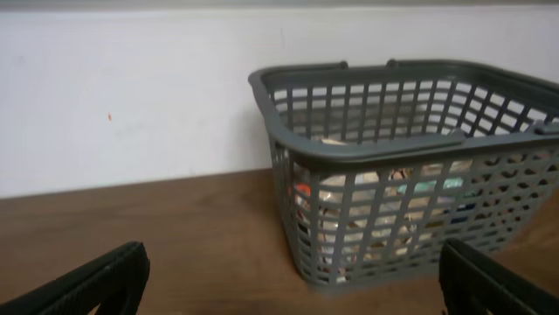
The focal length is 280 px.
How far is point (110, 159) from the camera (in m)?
0.629
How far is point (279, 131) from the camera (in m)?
0.267
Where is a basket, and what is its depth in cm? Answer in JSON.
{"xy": [414, 143], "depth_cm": 25.2}
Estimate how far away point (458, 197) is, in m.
0.327
